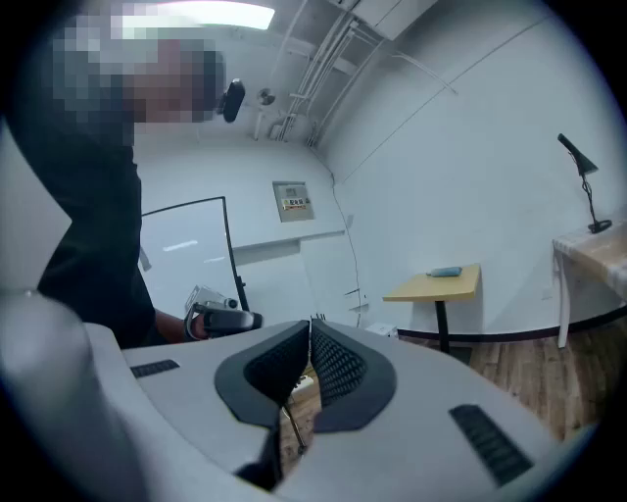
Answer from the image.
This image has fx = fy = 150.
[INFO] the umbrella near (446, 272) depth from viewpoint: 0.85 metres
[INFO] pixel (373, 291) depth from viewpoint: 1.84 metres
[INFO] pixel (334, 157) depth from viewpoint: 1.99 metres
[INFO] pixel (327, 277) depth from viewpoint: 1.73 metres
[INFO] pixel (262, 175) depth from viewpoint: 1.68 metres
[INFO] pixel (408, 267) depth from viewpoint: 1.39 metres
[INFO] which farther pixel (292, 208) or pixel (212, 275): pixel (292, 208)
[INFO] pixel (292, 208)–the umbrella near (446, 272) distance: 1.65 metres
